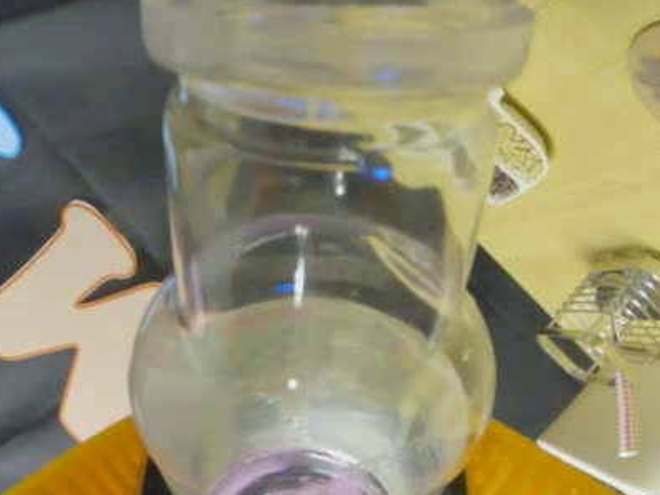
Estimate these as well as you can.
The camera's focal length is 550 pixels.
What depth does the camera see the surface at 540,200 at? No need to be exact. 47 cm
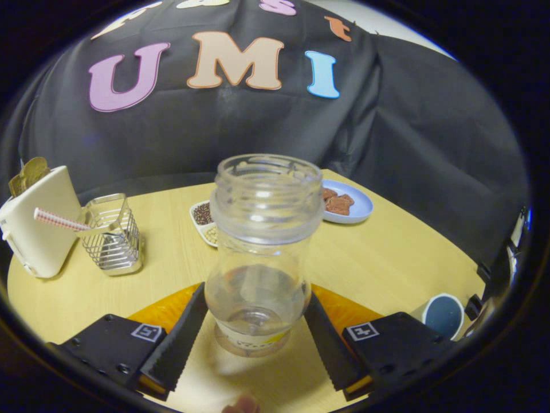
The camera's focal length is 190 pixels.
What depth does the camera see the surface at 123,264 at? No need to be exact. 19 cm
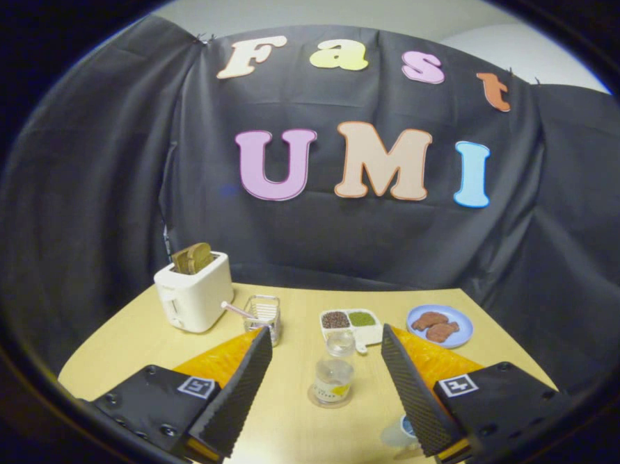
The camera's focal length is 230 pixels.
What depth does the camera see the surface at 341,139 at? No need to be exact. 75 cm
